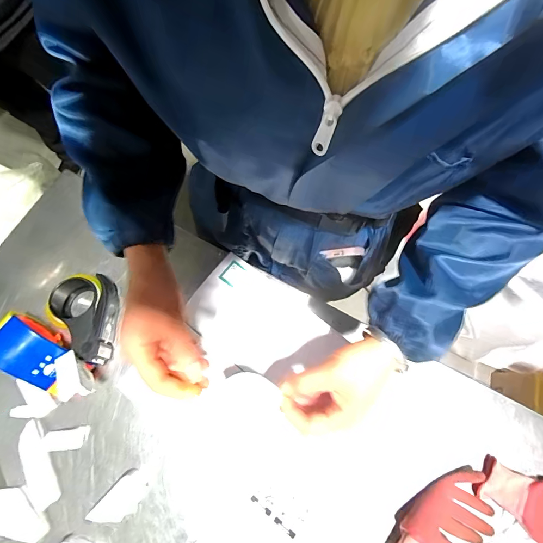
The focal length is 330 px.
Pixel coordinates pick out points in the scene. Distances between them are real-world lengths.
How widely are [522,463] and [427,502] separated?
0.581 ft

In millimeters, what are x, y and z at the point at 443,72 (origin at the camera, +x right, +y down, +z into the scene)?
(79, -92, 155)

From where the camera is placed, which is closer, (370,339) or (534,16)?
(534,16)

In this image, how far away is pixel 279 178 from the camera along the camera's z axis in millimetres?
276

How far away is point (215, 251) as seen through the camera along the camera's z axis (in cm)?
65.1

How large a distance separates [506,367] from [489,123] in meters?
1.298

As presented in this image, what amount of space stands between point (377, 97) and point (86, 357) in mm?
563

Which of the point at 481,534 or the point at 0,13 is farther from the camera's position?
the point at 0,13

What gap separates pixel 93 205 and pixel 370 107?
26.1 centimetres

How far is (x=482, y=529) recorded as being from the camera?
504 millimetres

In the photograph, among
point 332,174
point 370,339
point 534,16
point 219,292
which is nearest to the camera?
point 534,16

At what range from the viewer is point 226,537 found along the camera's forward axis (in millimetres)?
522

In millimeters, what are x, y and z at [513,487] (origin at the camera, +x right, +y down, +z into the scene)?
(365, 326, 504)

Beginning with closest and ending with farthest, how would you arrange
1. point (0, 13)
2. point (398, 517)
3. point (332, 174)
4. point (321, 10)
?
point (321, 10) < point (332, 174) < point (398, 517) < point (0, 13)

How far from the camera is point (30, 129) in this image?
59.22 inches

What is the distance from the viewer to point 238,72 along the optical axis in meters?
0.203

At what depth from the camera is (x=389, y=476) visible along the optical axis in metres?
0.566

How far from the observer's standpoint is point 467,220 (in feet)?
1.055

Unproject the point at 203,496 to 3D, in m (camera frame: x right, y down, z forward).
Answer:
(-0.111, 0.365, 0.543)

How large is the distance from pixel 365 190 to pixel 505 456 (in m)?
0.548

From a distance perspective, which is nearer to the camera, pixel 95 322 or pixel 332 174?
pixel 332 174

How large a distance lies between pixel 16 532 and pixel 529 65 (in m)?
0.826

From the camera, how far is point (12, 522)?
529 millimetres
